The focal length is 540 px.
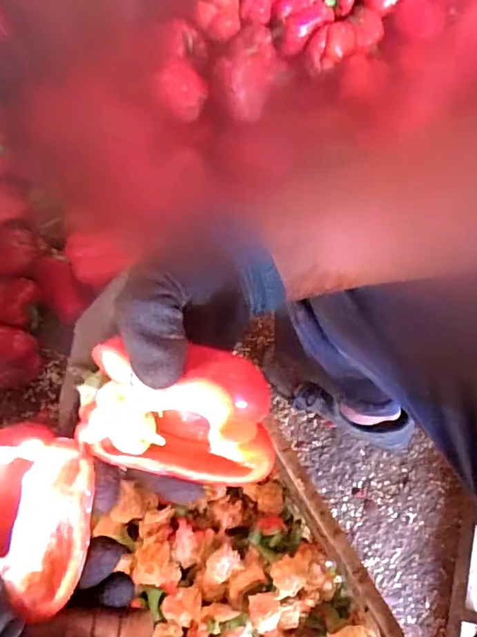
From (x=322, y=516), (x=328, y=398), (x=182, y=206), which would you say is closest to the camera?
(x=322, y=516)

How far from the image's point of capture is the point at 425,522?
731mm

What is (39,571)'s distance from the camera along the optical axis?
283 millimetres

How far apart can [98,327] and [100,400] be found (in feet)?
0.128

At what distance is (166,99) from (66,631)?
35.37 inches

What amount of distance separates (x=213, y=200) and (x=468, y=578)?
886 millimetres

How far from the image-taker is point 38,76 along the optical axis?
4.149 feet

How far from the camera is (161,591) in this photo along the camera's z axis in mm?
612

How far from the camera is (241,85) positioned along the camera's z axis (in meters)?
0.999

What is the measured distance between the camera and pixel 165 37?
1.108 meters

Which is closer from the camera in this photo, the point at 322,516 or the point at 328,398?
the point at 322,516

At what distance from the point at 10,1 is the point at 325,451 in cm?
98.4

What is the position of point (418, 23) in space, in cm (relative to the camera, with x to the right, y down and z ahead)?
(34.9, -52.8, 106.1)

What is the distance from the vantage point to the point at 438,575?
694 millimetres

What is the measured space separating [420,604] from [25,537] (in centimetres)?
61.4

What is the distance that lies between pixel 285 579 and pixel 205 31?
903 mm

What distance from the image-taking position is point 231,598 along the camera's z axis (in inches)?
24.20

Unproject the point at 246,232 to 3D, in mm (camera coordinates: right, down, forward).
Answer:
(39, -172, 1294)

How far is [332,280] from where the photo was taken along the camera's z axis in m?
0.348

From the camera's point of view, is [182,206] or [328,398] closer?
[328,398]

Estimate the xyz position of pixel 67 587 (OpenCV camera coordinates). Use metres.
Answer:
(-0.083, 0.138, 0.275)

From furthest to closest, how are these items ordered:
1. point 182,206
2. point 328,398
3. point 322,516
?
point 182,206
point 328,398
point 322,516
